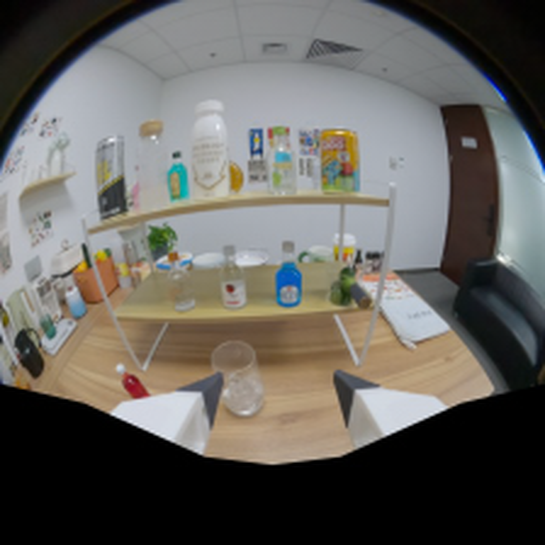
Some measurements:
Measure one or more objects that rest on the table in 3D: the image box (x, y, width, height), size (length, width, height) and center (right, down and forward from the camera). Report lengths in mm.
1. clear drinking glass: [212, 341, 51, 75], [69, 66, 132], [-51, 176, 297] mm

